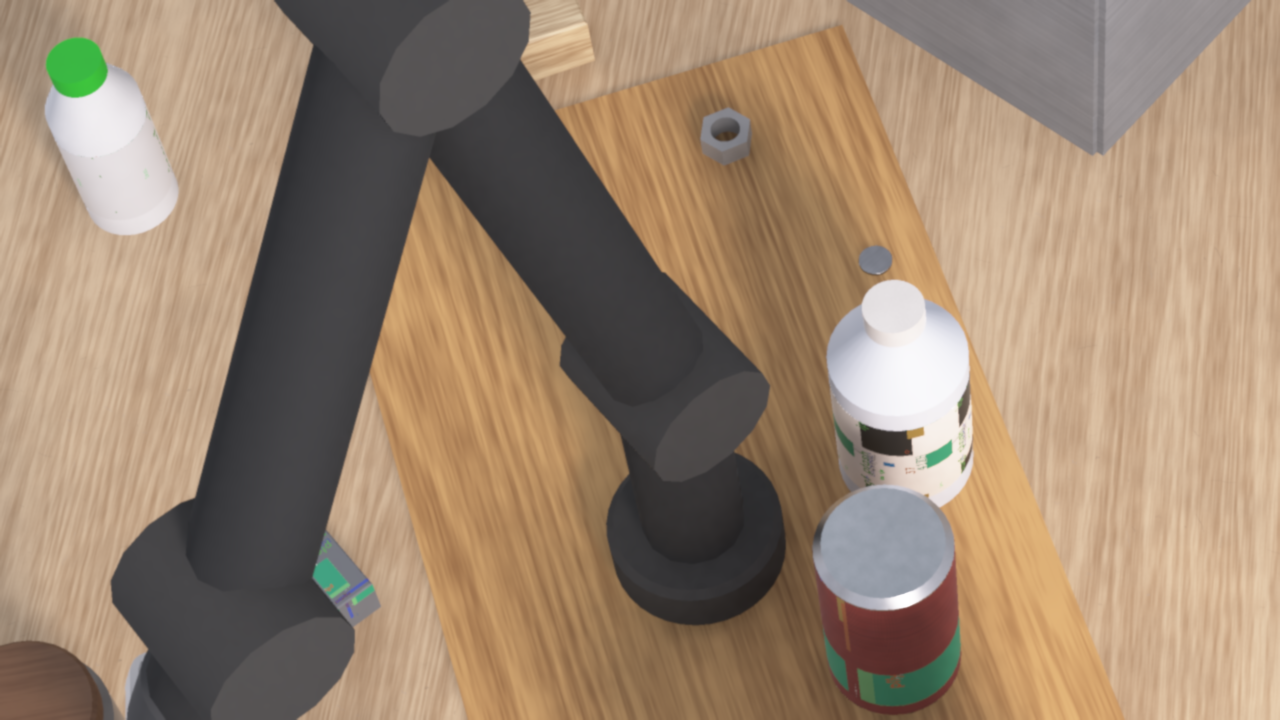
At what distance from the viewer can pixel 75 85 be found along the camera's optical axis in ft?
5.56

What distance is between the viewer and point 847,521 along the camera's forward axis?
1.51 metres

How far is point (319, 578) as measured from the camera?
1.64 meters

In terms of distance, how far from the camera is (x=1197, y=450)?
165.0cm

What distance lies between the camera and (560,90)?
5.951 ft

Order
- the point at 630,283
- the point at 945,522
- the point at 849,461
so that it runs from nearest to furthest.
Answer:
the point at 630,283 < the point at 945,522 < the point at 849,461

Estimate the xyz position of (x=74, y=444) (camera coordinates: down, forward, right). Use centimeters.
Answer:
(4.5, 172.8, -30.2)

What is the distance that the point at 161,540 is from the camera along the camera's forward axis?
1.26 m

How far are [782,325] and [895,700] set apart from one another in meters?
0.24

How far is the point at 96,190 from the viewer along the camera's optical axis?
1.76 meters

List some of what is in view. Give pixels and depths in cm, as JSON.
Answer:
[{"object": "can", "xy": [888, 599], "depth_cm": 148.7}, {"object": "coin", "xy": [875, 260], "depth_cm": 172.7}]

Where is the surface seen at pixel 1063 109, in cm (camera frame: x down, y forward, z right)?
(-13.4, 173.7, 22.7)

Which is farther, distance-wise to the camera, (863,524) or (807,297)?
(807,297)

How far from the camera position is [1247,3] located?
70.53 inches

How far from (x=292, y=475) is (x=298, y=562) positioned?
0.132 feet

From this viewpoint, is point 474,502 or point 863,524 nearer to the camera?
point 863,524

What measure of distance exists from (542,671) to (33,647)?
0.844 feet

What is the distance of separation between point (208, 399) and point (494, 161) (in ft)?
1.71
